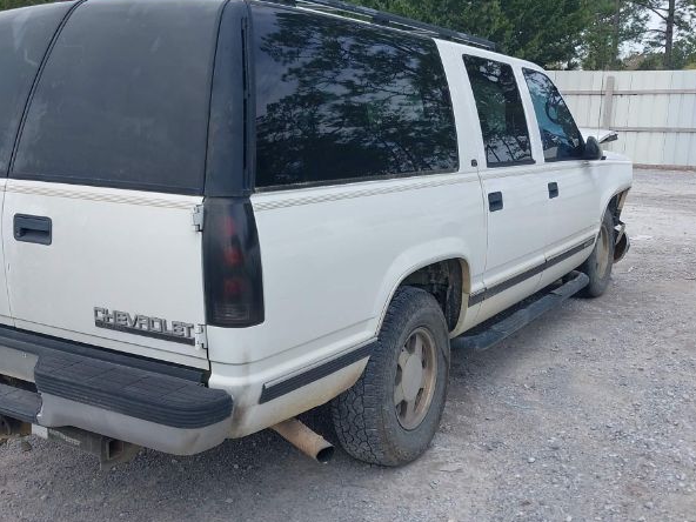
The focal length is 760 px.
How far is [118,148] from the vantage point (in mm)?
2687

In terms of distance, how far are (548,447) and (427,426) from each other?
2.11 ft

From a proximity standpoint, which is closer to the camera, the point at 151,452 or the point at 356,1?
the point at 151,452

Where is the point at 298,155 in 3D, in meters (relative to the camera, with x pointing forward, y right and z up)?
(2.77, -0.18, 0.39)

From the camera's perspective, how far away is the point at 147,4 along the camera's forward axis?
288cm

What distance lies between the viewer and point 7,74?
3.03 meters

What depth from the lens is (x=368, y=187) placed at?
10.1ft

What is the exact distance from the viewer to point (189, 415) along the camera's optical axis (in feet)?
7.80

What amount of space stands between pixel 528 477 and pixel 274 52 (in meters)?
2.21

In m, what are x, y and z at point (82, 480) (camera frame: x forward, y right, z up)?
(3.41, -1.21, -1.00)

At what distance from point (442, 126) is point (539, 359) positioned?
2.09m

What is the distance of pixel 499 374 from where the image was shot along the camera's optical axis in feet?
15.9

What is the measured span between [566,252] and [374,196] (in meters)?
2.66

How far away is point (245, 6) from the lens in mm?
2724

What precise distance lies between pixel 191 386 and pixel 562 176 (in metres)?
3.41

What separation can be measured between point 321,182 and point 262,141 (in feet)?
1.03

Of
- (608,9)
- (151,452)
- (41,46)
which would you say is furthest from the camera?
(608,9)

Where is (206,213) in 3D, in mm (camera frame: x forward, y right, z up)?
(2460, -464, 156)

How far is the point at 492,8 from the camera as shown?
2144 cm

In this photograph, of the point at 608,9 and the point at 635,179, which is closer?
the point at 635,179

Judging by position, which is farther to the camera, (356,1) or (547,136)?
(356,1)

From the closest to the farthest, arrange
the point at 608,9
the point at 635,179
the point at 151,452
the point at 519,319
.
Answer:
the point at 151,452
the point at 519,319
the point at 635,179
the point at 608,9

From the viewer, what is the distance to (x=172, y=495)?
3.31m
